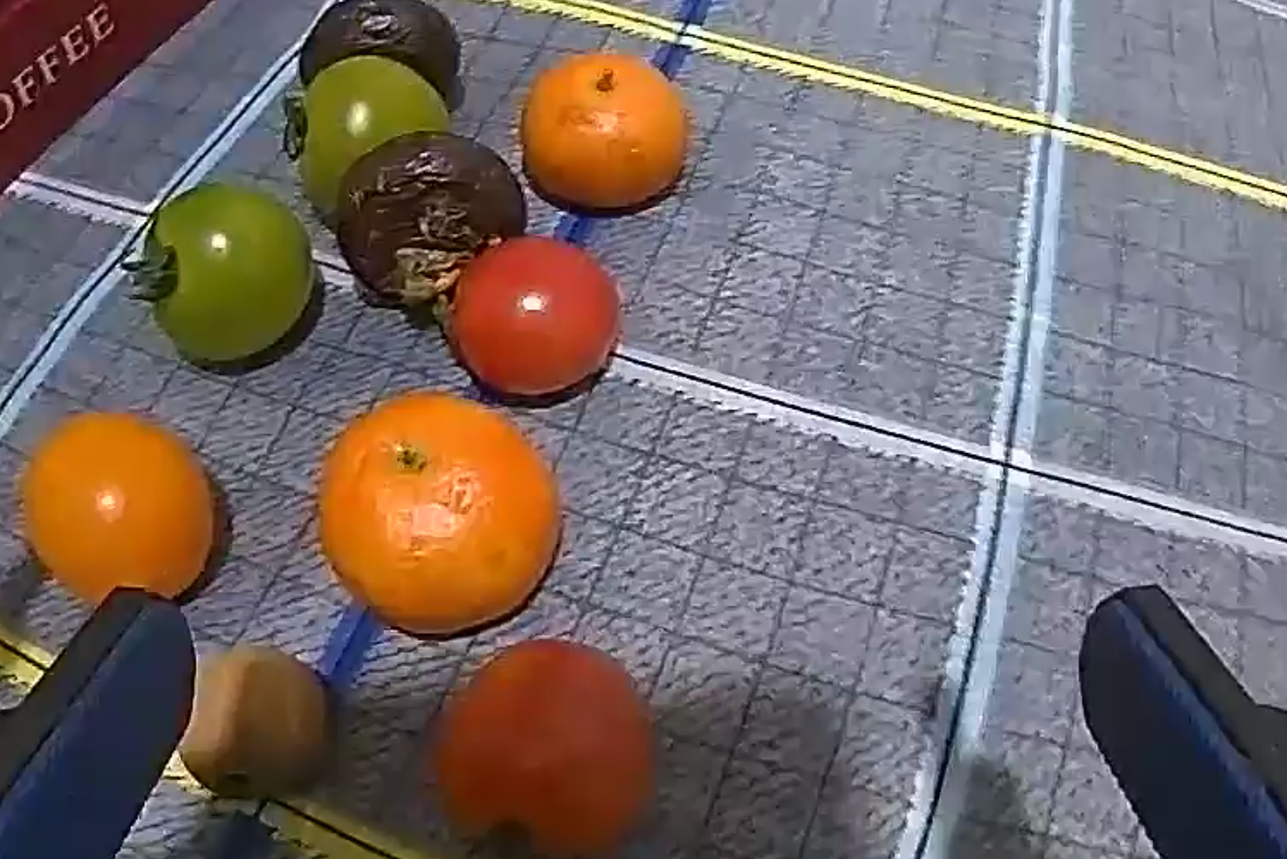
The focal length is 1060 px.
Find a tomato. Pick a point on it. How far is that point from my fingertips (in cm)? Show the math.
Where the fingertips would meet: at (644, 579), depth ≈ 12.9 cm
Tomato: at (535, 303), depth ≈ 19.5 cm
Forward = object depth − fingertip depth = 19.5 − 12.9 = 6.6 cm
Right of the fingertips ≈ -1.9 cm
Down from the fingertips ≈ -3.3 cm
Straight-line distance = √(forward² + right² + down²) = √(6.6² + (-1.9)² + (-3.3)²) = 7.6 cm
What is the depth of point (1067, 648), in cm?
17.1
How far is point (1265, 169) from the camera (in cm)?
25.5
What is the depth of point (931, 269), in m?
0.232
